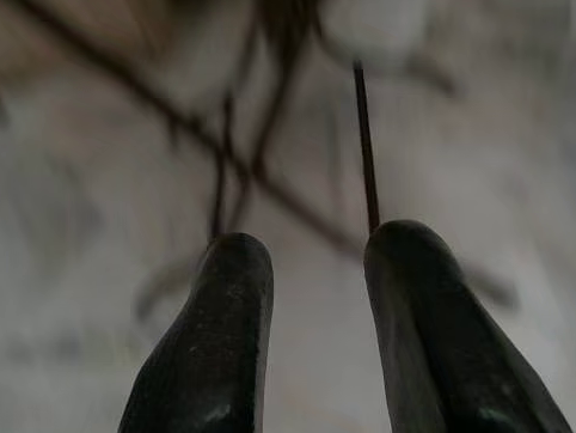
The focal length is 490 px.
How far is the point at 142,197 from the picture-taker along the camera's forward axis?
2.907 ft

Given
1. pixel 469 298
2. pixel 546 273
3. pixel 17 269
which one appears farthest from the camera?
pixel 17 269

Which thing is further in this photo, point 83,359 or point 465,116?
point 465,116

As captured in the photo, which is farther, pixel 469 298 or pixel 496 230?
pixel 496 230

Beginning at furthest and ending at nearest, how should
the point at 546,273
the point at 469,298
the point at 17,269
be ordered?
the point at 17,269 → the point at 546,273 → the point at 469,298

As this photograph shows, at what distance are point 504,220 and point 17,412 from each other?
2.857 feet

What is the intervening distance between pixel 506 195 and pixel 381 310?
807mm

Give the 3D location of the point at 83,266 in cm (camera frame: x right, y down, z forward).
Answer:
(-36.3, 8.8, 84.2)

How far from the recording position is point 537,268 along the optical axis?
2.545ft

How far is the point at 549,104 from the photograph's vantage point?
874 mm

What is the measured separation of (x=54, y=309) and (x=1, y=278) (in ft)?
0.463

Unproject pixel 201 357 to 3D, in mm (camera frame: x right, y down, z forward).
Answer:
(-11, 18, 60)

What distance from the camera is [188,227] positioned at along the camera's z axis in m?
0.831

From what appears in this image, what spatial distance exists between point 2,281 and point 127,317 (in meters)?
0.275

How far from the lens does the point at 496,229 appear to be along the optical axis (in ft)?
2.621

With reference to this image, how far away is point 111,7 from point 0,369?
67.2 cm

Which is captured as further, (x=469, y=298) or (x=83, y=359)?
(x=83, y=359)

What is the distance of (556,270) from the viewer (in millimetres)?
773

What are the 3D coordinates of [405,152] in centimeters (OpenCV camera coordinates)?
(21.5, -11.7, 88.4)

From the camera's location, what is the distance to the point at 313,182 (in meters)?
0.822

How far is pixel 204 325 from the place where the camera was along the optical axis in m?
0.064

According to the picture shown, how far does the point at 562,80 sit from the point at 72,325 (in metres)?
0.982

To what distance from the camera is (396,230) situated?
0.310ft
